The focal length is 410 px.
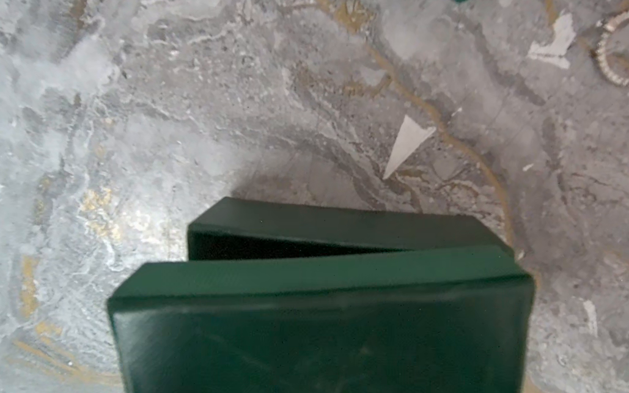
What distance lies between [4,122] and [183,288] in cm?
10.2

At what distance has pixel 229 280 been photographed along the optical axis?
8.1 centimetres

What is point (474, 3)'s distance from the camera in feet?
0.383

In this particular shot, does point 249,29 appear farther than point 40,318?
No

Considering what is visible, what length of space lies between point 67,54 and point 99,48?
0.035 feet

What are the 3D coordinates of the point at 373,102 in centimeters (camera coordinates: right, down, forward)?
(1.8, -2.6, 12.5)

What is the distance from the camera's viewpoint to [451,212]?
0.130 m

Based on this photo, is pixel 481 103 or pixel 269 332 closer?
pixel 269 332

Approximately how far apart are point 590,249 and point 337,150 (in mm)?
87

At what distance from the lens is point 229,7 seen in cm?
12.4

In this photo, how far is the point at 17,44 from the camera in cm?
13.2

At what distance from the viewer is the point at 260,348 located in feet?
0.255

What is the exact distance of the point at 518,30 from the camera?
117 millimetres

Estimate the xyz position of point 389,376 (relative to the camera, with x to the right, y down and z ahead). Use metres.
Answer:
(0.015, 0.033, 0.079)

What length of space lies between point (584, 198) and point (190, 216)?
0.416 feet

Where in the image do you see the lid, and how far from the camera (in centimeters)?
[323, 365], 7.8 centimeters

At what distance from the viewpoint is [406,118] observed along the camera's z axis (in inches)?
4.93
